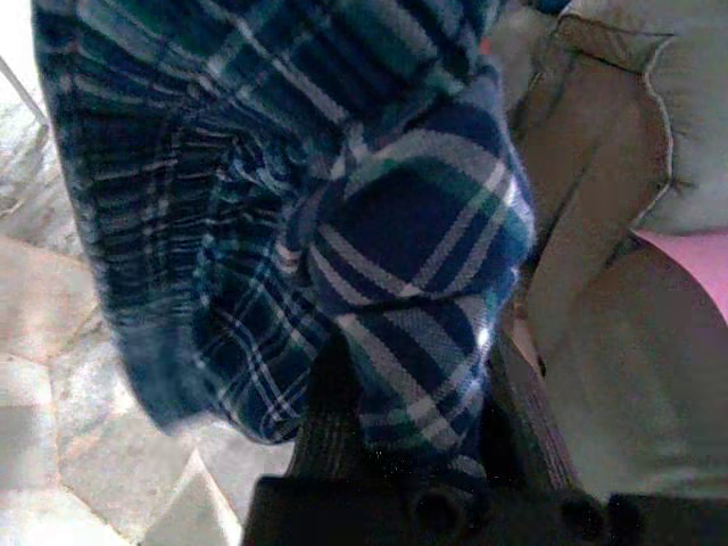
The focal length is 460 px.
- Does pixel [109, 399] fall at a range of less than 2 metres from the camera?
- yes
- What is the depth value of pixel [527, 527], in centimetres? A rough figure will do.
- The camera is 6 centimetres from pixel [527, 527].
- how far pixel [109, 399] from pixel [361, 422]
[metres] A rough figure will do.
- The distance is about 0.80 metres.
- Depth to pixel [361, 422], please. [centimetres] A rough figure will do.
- Approximately 6 centimetres.
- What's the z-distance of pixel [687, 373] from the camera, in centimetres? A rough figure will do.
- About 41 centimetres.
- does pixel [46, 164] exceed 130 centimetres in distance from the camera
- no
